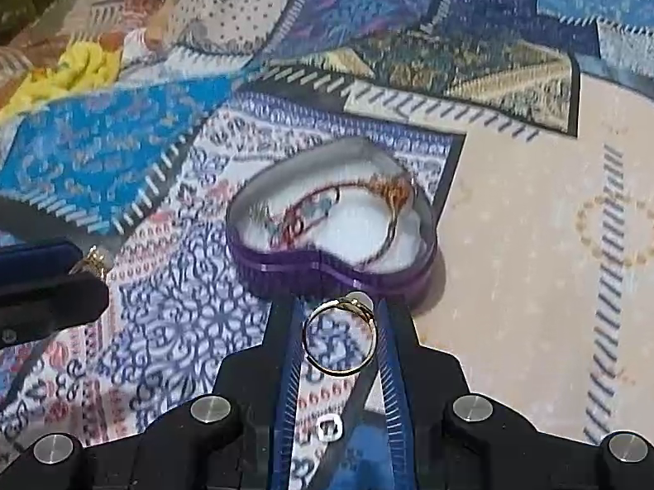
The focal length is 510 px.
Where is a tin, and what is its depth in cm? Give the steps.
Position in the image: (278, 276)
Opposite edges: (226, 214), (436, 221)
Span in pixels = √((436 − 226)² + (221 − 214)²) = 210 px
True span ≈ 10.0 cm
Distance = focal length × true span ÷ span in pixels = 510 × 10.0 ÷ 210 = 24.3 cm
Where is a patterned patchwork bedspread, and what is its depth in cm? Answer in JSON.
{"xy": [595, 218], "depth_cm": 26.5}
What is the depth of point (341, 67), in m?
0.37
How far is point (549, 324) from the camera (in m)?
0.22
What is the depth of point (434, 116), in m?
0.34
